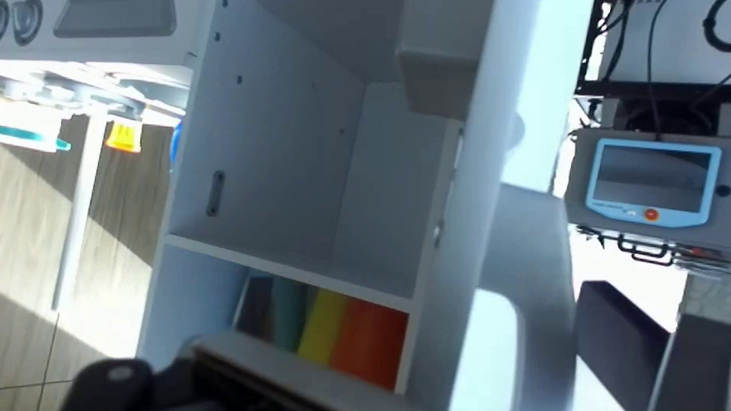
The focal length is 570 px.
How far away does the surface at (91,318) sit from the point where this was shot? Use metres. Leave out the unit. 1.94
I'm wondering how far the surface at (692,259) is from the surface at (639,54). Use metres. Leave out the unit. 0.61
Is the surface at (20,240) more distant from the camera than 2.2 m? Nope
